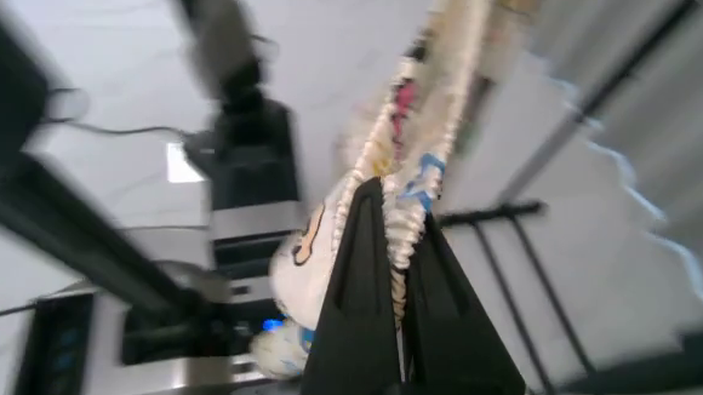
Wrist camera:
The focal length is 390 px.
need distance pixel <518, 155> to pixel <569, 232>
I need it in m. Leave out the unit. 0.322
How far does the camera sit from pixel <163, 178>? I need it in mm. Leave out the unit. 1084
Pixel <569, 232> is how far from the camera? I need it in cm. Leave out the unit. 126.8
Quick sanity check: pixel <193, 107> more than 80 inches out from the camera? nope
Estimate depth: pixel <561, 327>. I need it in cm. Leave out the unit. 108.7
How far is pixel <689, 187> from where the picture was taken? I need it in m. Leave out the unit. 1.228
